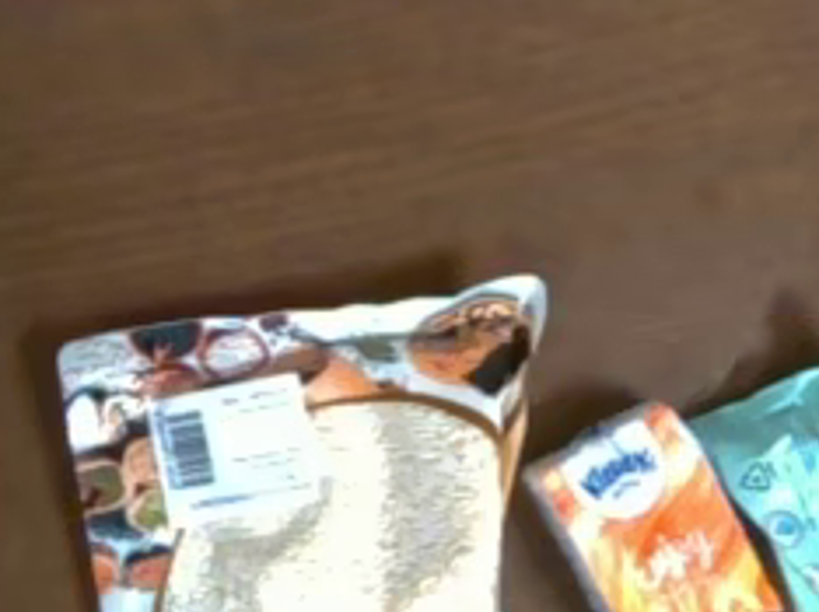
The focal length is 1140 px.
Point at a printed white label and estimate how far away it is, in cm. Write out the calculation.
Pixel: (232, 431)
Opposite edges: (158, 467), (316, 435)
Size in the image = sqrt((316 - 158)**2 + (467 - 435)**2) = 161 px
True size ~ 5.0 cm
Distance from the camera = focal length * true size / size in the image = 1140 * 5.0 / 161 = 35.4 cm
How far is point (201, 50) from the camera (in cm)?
39.0
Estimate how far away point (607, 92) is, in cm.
40.6
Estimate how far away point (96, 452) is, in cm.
35.1
